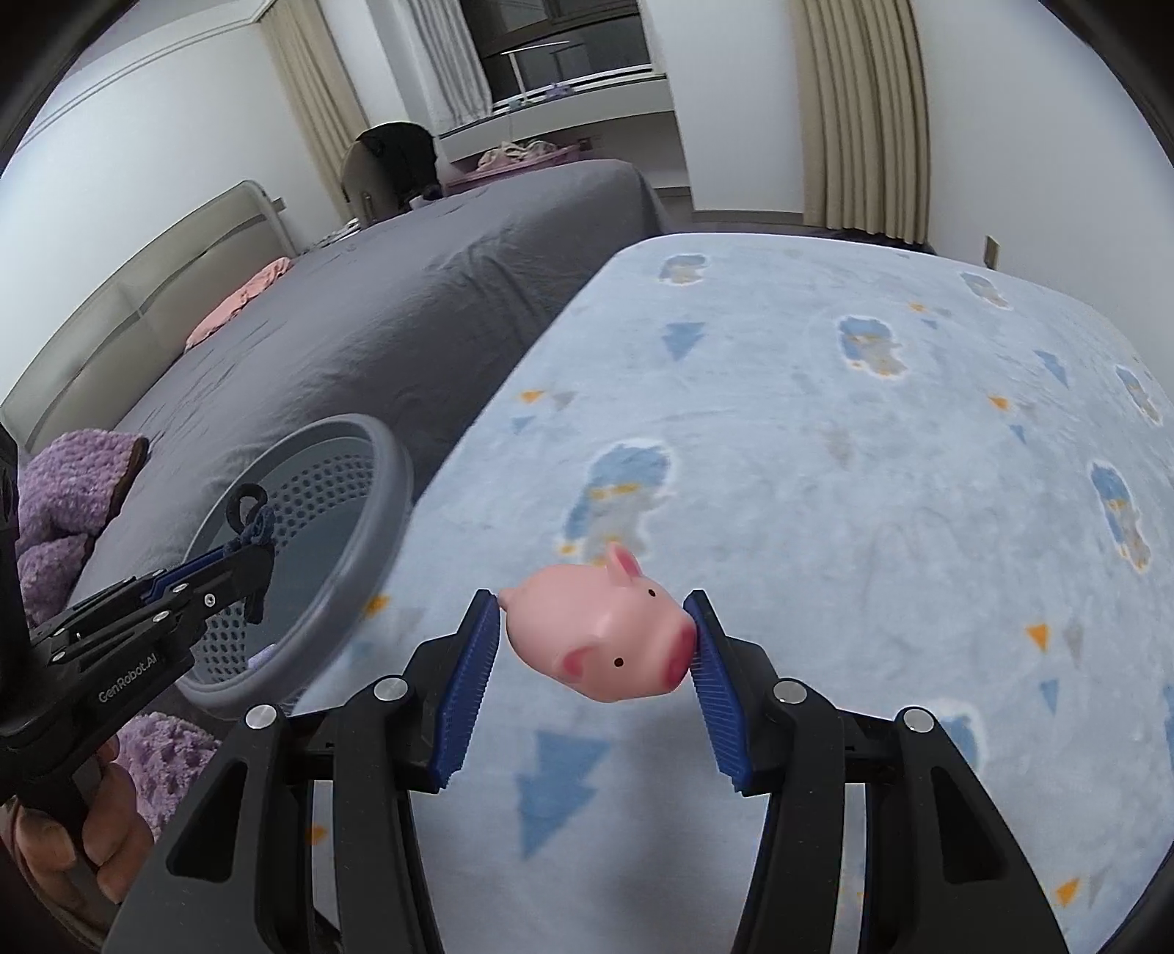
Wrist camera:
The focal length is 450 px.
**Hey, how wide's the pink pig toy?**
Roughly 0.040 metres

**What is the distance between the camera and the blue rug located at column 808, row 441?**
Roughly 0.230 metres

**If I'm looking through this camera, how far away is the pink pig toy?**
Roughly 0.094 metres

